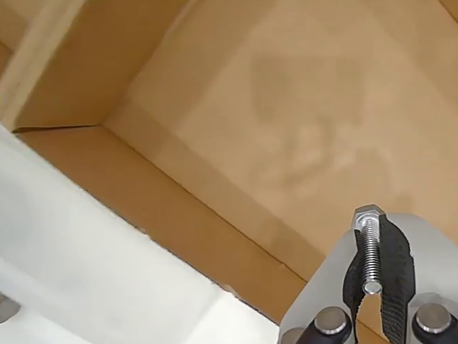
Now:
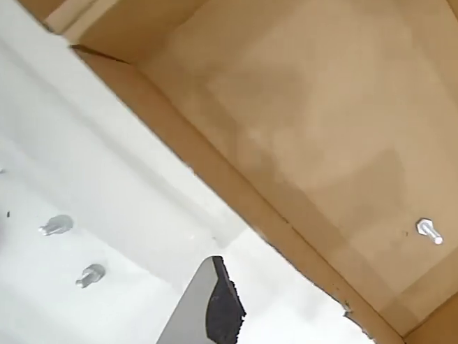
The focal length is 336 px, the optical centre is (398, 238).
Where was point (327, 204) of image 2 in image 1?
[323, 238]
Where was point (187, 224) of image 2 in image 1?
[187, 272]
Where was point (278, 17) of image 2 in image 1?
[236, 44]
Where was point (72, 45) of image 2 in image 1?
[12, 130]
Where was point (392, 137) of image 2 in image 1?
[384, 156]
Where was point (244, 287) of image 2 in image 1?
[253, 328]
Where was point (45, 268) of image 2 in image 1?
[70, 324]
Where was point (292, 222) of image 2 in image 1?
[288, 261]
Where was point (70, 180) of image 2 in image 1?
[73, 243]
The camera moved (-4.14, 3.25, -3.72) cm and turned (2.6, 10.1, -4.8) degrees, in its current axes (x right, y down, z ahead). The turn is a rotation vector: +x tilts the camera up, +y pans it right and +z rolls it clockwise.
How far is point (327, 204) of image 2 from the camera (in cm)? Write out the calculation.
In image 1: (323, 238)
Lens distortion: small
Without the rotation = (323, 238) rotated by (-2.6, -10.1, 4.8) degrees = (257, 244)
Disparity in x = 257 - 327 = -70 px
Pixels from centre = 257 - 398 = -141 px
Depth = (focal length * move right - pixels from centre * move ahead) / disparity = (336 * (-4.14) - (-141) * (-3.72)) / (-70) = (-1391.04 - 524.52) / (-70) = -1915.56 / (-70) = 27.4 cm
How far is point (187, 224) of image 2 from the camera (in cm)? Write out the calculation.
In image 1: (187, 272)
Lens distortion: small
Without the rotation = (187, 272) rotated by (-2.6, -10.1, 4.8) degrees = (88, 270)
Disparity in x = 88 - 187 = -99 px
Pixels from centre = 88 - 398 = -310 px
Depth = (focal length * move right - pixels from centre * move ahead) / disparity = (336 * (-4.14) - (-310) * (-3.72)) / (-99) = (-1391.04 - 1153.2) / (-99) = -2544.24 / (-99) = 25.7 cm
